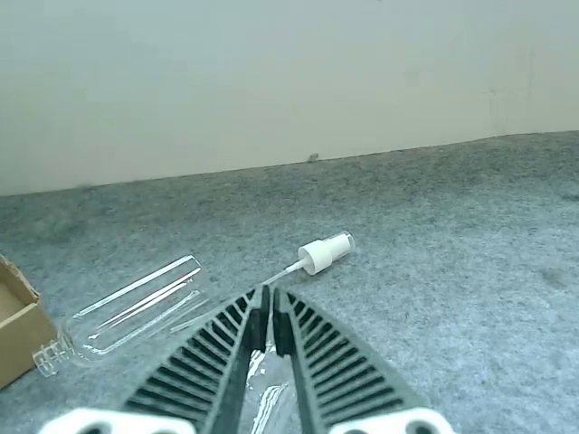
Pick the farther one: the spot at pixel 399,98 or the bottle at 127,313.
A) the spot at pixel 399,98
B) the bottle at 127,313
A

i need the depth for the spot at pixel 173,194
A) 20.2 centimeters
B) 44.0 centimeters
B

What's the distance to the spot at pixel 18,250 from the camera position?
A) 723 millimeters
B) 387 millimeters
B

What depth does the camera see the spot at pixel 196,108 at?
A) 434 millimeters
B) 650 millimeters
A

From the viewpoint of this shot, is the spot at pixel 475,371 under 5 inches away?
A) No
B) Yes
A

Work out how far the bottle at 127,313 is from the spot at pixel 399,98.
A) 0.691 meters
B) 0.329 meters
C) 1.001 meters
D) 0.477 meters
B

